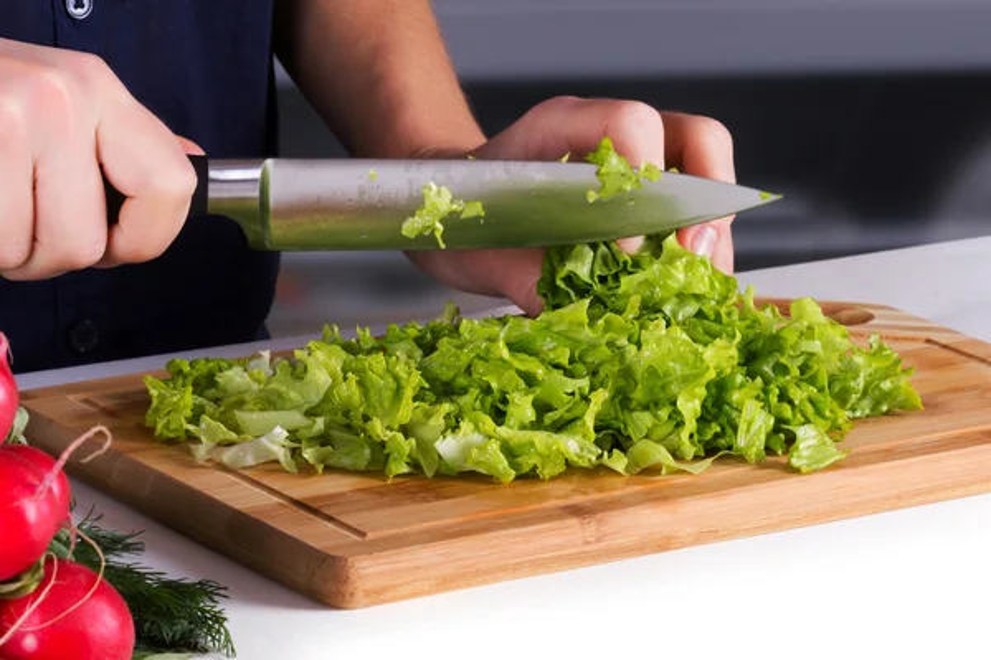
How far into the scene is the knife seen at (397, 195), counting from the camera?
About 93 centimetres
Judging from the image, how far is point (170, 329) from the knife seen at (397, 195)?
About 23 centimetres
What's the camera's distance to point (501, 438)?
About 84 centimetres
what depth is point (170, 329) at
About 112 centimetres
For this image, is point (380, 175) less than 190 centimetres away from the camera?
Yes
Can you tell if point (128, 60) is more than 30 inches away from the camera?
Yes
